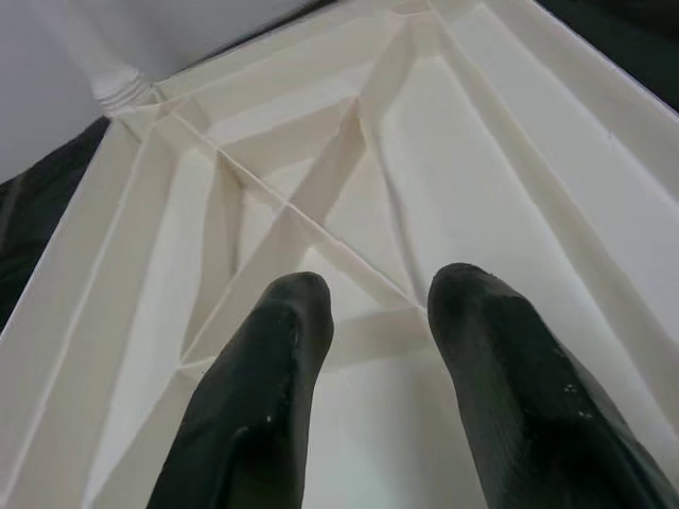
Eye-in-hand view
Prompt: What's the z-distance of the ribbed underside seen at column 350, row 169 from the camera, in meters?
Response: Looks like 0.258 m.

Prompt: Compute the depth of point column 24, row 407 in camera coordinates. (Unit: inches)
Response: Roughly 7.6 in from the viewpoint.

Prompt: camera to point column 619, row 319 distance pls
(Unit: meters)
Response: Close to 0.142 m.

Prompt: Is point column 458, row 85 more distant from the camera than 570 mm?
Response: No.

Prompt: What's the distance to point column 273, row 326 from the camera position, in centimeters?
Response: Roughly 6.9 cm.

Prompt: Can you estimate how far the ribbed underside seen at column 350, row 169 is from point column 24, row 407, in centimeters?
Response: approx 20.2 cm

